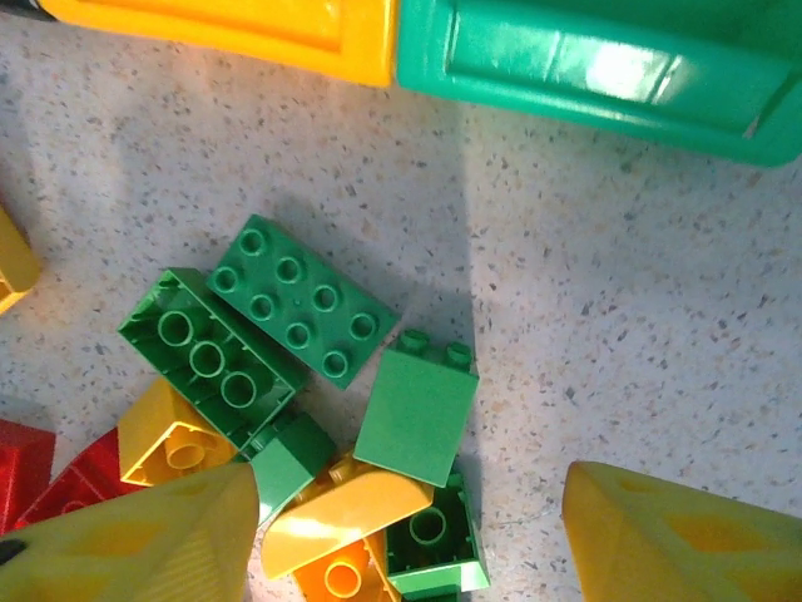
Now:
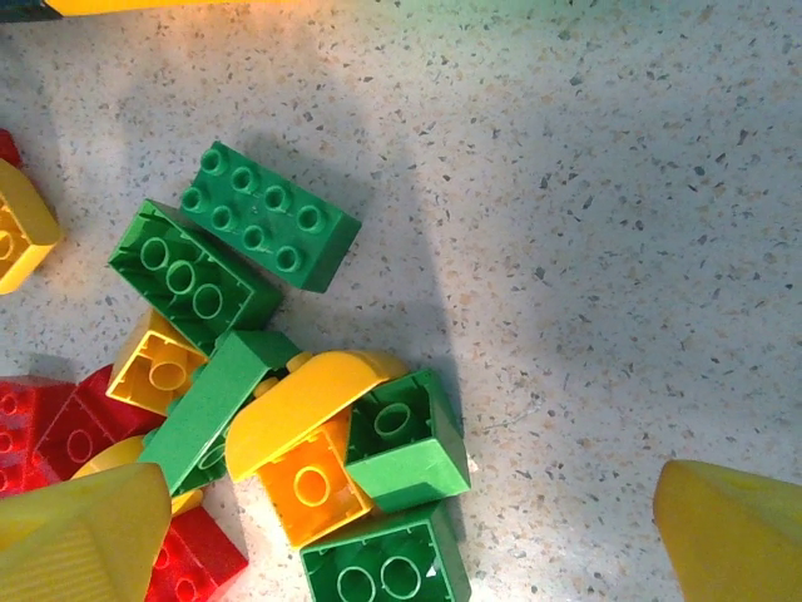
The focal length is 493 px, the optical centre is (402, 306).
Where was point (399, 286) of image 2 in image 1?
hidden
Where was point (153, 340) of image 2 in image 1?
[179, 429]
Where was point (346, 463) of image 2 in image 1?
[387, 572]
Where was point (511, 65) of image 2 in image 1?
[571, 186]
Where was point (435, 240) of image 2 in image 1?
[475, 346]
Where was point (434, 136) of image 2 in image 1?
[485, 241]
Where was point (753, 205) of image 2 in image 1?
[760, 362]
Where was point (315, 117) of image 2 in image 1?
[358, 192]
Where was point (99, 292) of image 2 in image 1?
[87, 338]
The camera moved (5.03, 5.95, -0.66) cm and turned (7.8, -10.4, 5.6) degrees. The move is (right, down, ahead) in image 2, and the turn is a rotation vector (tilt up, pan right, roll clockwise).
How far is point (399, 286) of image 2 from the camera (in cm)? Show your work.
Match in image 1: hidden, so can't triangulate
Depth by eye ≈ 18.3 cm
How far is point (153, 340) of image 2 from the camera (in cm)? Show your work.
Match in image 1: (179, 429)
Lens distortion: small
Corrected for the turn = (179, 429) rotated by (-7.8, 10.4, -5.6) degrees = (288, 510)
Shift in y = 510 - 340 = 170 px
Pixels from centre = 510 - 306 = 204 px
Depth = (focal length · move down - pixels from centre · move ahead) / shift = (493 · 5.95 - 204 · (-0.66)) / 170 = (2933.35 - (-134.64)) / 170 = 3067.99 / 170 = 18.0 cm
